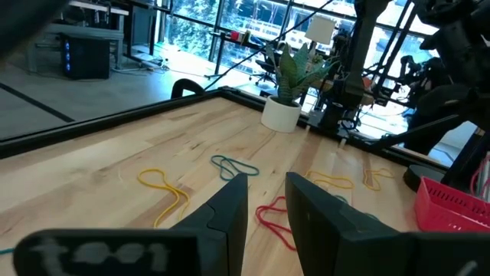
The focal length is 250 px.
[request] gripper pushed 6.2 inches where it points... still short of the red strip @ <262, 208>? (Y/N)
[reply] Y
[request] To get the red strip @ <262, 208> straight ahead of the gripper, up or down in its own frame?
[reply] down
